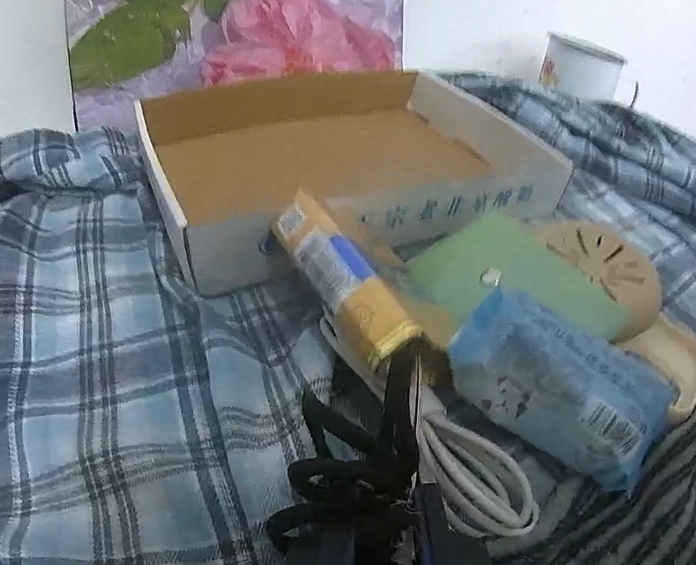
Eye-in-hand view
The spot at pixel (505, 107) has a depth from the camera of 39.2 cm.
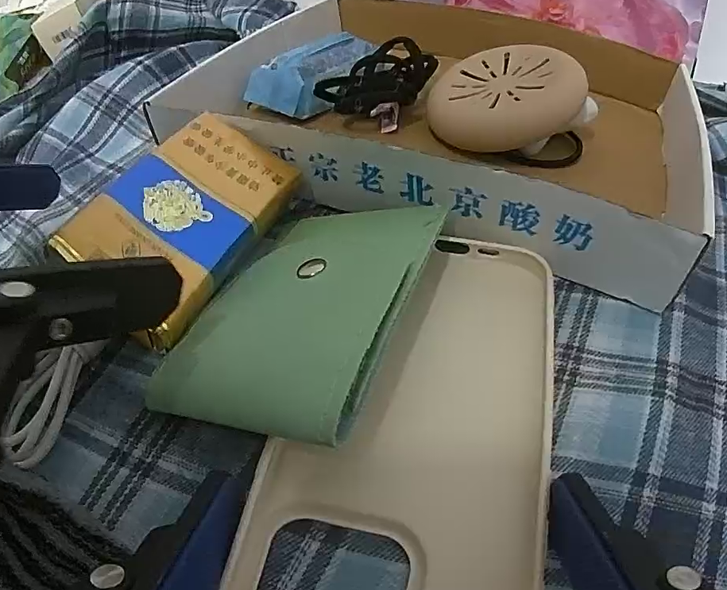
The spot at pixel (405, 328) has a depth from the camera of 15.3 cm.
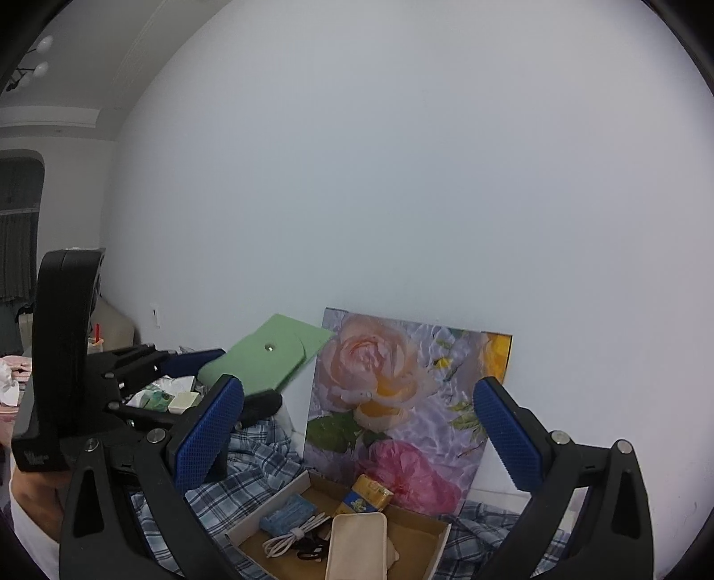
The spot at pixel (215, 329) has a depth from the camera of 64.8 cm.
